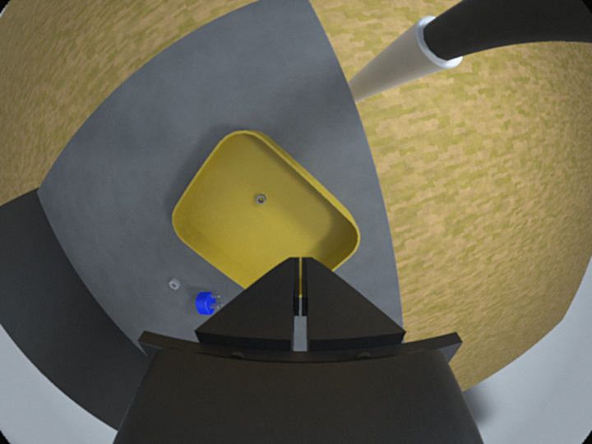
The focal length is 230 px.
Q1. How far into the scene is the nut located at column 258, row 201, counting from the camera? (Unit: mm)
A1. 325 mm from the camera.

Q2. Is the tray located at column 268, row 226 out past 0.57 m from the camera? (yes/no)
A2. No.

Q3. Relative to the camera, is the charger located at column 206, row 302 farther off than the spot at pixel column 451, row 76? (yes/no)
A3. No.

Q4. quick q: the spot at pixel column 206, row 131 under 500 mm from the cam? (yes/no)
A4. Yes.

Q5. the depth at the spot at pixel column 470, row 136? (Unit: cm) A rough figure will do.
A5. 92 cm, roughly.

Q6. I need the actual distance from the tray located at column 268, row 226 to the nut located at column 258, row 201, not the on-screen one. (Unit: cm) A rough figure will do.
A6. Estimated: 5 cm.

